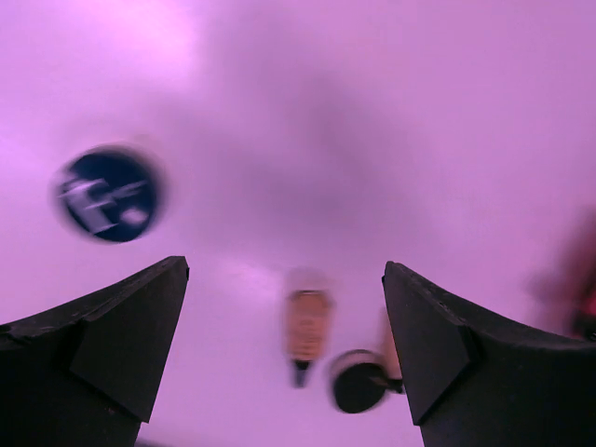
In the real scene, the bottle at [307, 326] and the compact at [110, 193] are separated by 0.178 meters, point to point.
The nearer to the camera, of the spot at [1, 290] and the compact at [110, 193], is the compact at [110, 193].
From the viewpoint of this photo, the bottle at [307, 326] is 0.301 meters away.
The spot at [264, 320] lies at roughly 0.330 meters from the camera.
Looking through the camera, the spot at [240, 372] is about 0.352 meters away.
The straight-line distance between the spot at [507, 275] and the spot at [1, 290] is 0.441 meters.
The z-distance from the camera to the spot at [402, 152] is 0.285 meters.
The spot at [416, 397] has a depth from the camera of 0.108 meters.
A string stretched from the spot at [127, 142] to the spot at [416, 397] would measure 0.230 meters.
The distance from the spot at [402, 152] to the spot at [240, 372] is 0.251 meters.
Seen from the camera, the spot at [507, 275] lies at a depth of 0.361 meters.
